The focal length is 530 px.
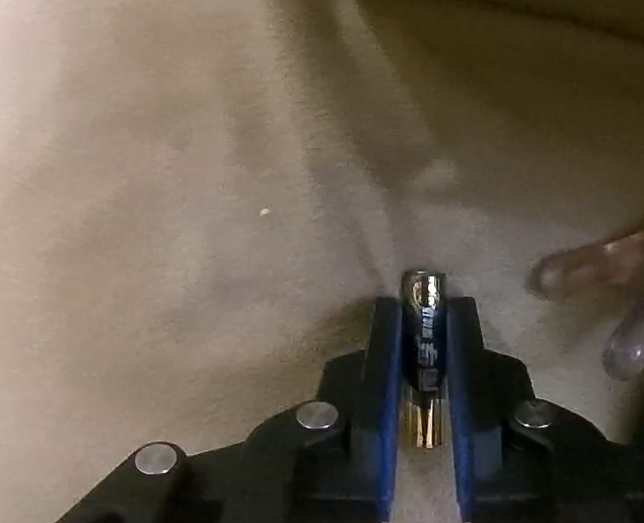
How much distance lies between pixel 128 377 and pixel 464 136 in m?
0.10

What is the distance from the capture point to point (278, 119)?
0.11 metres

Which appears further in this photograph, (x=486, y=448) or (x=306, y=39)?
(x=306, y=39)

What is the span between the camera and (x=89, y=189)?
12.1 centimetres

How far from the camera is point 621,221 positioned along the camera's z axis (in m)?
0.11

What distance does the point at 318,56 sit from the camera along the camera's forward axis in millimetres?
112

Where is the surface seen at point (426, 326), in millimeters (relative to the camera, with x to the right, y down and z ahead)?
(22, 14, 110)

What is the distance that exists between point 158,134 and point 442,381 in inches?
3.35

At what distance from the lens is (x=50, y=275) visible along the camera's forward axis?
0.12m

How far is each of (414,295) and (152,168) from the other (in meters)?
0.07

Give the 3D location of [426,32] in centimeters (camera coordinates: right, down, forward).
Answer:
(2.3, -5.2, 10.9)

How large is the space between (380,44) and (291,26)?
0.02m

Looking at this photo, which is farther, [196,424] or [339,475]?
[196,424]

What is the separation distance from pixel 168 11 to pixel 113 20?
0.02m

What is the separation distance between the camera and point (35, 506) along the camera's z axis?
0.13 meters

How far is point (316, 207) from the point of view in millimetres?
115

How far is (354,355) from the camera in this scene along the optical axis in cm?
10.3

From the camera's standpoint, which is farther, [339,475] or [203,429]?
[203,429]

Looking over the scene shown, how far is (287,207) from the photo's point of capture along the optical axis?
0.12m

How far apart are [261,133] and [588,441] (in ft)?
0.29

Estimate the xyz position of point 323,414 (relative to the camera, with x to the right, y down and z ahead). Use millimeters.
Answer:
(0, 25, 84)
